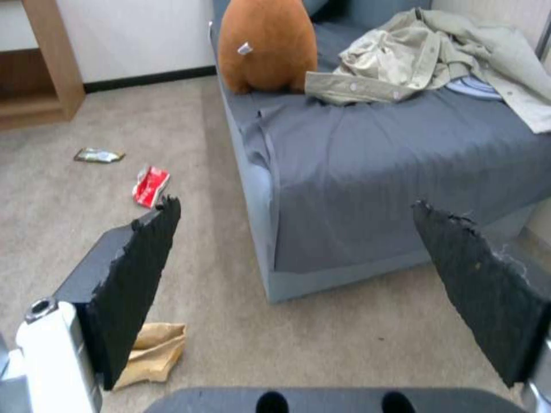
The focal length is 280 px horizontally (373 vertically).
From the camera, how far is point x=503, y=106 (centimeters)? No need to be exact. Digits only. 69
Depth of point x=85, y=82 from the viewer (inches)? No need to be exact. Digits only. 67
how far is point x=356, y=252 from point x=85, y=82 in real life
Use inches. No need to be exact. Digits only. 73
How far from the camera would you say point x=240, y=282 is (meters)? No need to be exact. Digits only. 0.78
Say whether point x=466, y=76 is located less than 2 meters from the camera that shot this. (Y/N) Y.
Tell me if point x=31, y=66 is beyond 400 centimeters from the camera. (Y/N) N.
